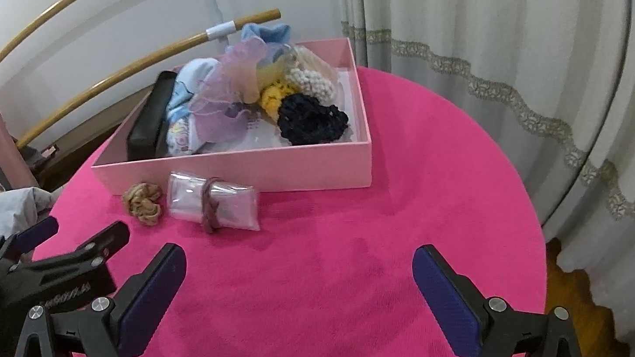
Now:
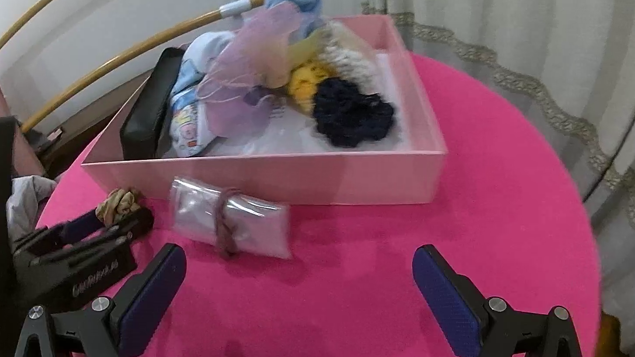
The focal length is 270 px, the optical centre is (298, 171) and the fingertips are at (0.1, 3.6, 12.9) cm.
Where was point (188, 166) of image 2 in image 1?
[181, 163]
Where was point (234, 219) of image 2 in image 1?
[217, 198]
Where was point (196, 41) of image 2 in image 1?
[186, 66]
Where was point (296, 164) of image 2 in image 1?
[264, 157]
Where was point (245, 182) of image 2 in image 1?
[226, 173]
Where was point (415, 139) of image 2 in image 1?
[360, 138]
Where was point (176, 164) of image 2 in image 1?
[172, 161]
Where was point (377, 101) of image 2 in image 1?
[334, 111]
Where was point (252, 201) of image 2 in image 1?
[231, 185]
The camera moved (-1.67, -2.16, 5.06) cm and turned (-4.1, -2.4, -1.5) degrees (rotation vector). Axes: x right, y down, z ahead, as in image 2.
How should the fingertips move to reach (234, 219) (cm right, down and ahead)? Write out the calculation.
In image 1: (217, 198)
Lens distortion: small
With the camera's turn undone = (217, 198) rotated by (4.1, 2.4, 1.5) degrees = (229, 176)
Shift in y = 176 - 219 = -43 px
Pixels from centre = 176 - 171 = 5 px
Depth = (focal length · move down - pixels from centre · move ahead) / shift = (270 · (-2.16) - 5 · 5.06) / (-43) = (-583.2 - 25.3) / (-43) = -608.5 / (-43) = 14.2 cm
Right of the camera ≈ -3.5 cm
Down from the camera ≈ 2.6 cm
From the fingertips = (right, down, depth) - fingertips = (-3.5, 2.6, 14.2) - (0.1, 3.6, 12.9) = (-3.6, -1.0, 1.3) cm
Would closing now pinch that exact spot? maybe
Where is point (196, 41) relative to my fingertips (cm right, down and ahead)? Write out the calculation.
In image 1: (186, 66)
Lens distortion: too large to triangulate
Estimated depth ≈ 21.7 cm
Right of the camera ≈ -9.5 cm
Down from the camera ≈ -12.1 cm
From the fingertips = (right, down, depth) - fingertips = (-9.5, -12.1, 21.7) - (0.1, 3.6, 12.9) = (-9.6, -15.7, 8.8) cm
Would closing now pinch that exact spot? no
